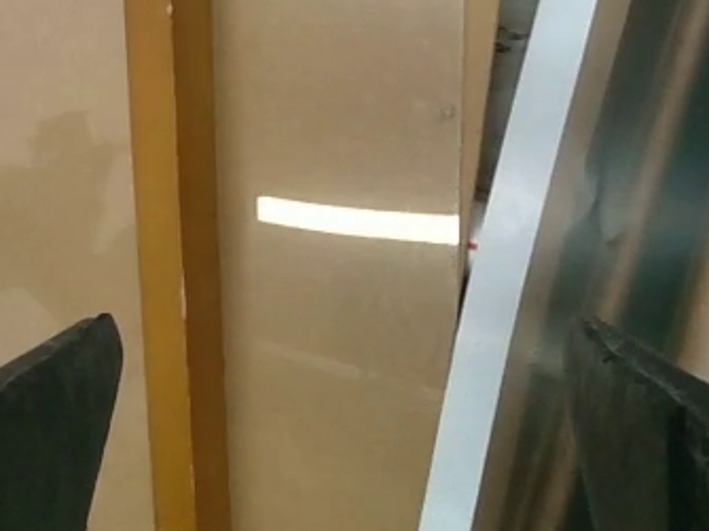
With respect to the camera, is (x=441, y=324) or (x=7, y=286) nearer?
(x=441, y=324)

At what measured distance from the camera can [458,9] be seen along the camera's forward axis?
23.5cm

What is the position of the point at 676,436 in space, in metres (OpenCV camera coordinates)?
(0.037, 0.019, 0.094)

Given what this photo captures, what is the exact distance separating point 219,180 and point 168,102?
3.4 centimetres

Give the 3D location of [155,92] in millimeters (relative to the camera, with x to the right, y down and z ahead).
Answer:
(-64, -56, 266)

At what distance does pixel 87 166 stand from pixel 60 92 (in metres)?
0.030

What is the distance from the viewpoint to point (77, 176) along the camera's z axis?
317 millimetres

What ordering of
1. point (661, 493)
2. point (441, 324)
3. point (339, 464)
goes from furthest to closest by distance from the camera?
point (339, 464), point (441, 324), point (661, 493)

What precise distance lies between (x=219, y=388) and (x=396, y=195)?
3.99 inches

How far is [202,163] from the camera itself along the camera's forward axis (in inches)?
10.96

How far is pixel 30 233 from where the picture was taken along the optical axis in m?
0.337

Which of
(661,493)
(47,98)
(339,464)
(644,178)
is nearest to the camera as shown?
(661,493)

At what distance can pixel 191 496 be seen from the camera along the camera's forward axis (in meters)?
0.299

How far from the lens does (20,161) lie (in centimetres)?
33.1

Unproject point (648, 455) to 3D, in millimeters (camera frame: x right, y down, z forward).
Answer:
(37, 24, 105)

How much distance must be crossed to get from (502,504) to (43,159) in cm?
21.4

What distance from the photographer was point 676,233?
22.3 centimetres

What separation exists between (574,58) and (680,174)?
4.3 cm

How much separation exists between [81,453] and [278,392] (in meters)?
0.165

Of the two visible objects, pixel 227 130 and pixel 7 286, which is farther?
pixel 7 286

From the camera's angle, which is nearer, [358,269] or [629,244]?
[629,244]

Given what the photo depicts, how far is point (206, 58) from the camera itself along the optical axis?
27.3 cm

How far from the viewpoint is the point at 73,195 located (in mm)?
321
